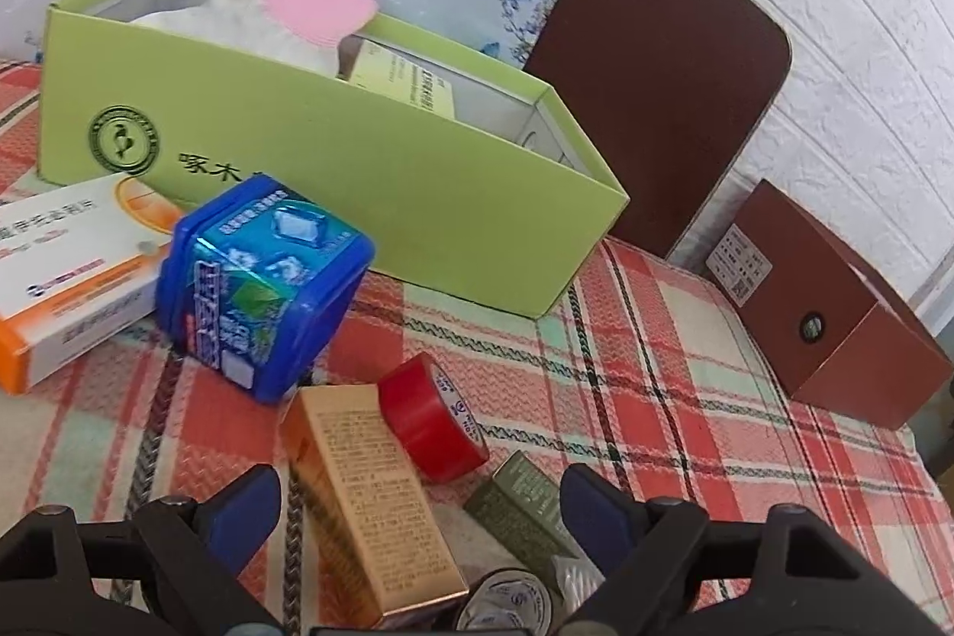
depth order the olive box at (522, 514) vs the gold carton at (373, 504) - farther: olive box
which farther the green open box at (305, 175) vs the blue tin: green open box
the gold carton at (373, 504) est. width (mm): 36
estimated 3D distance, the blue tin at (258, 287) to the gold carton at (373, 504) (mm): 74
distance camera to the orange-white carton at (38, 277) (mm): 149
